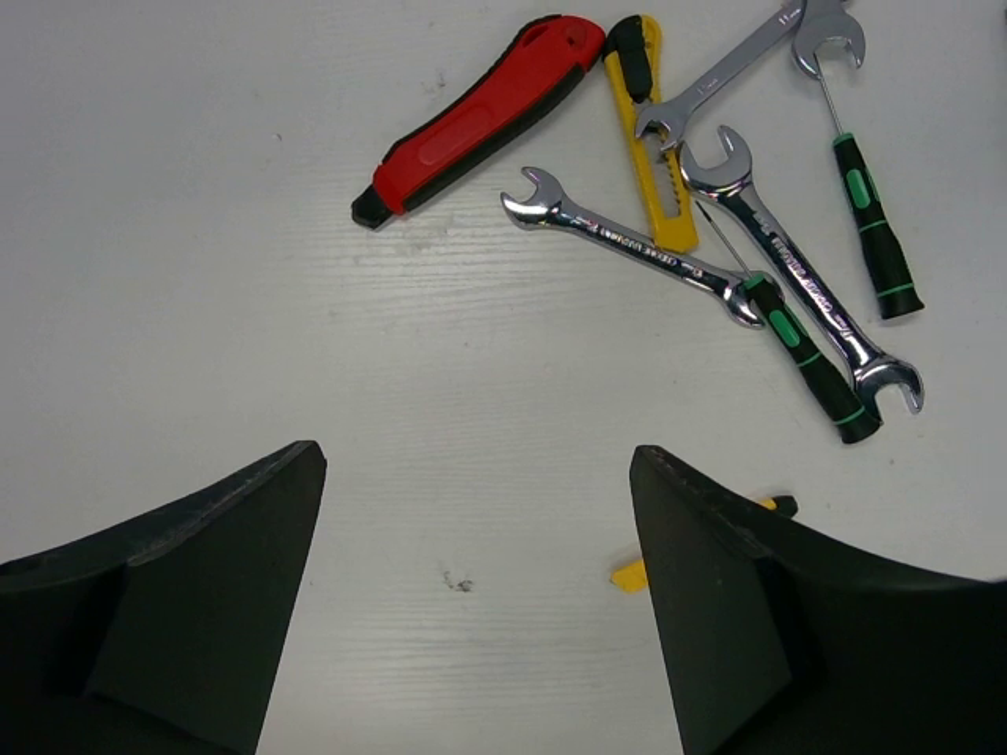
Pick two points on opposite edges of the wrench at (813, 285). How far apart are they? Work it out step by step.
True span ≈ 16.3 cm
Opposite edges: (717, 165), (915, 412)
Span in pixels = √((915 - 717)² + (412 - 165)²) = 317 px
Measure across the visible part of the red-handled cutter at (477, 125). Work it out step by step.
True span ≈ 3.2 cm
Opposite edges: (456, 101), (498, 148)
Span in pixels = √((498 - 456)² + (148 - 101)²) = 63 px
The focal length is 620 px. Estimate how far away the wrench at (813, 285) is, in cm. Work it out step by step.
Depth = focal length × true span / span in pixels = 620 × 16.3 / 317 = 31.9 cm
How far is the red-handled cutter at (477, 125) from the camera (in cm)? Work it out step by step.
Depth = focal length × true span / span in pixels = 620 × 3.2 / 63 = 31.5 cm
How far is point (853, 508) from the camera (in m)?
0.315
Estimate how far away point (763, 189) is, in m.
0.321
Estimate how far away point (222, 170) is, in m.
0.344
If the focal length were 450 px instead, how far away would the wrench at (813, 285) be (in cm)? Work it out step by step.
Depth = focal length × true span / span in pixels = 450 × 16.3 / 317 = 23.1 cm
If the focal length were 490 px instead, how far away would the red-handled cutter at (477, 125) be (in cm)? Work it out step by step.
Depth = focal length × true span / span in pixels = 490 × 3.2 / 63 = 24.9 cm
